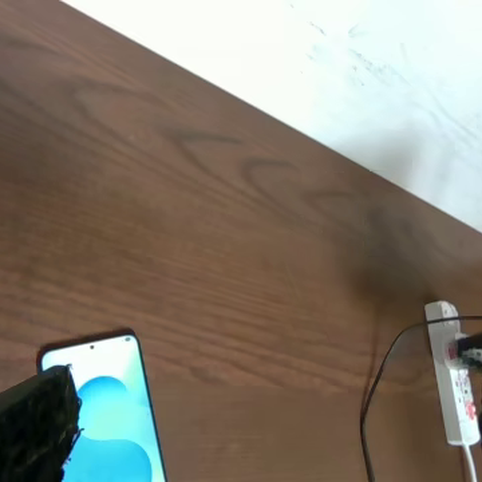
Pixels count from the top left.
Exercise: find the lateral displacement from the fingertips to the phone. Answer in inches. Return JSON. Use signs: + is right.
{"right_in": -4.9}
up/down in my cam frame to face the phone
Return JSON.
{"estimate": "down"}
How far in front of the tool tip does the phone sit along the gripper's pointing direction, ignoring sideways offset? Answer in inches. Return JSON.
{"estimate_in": 5.6}
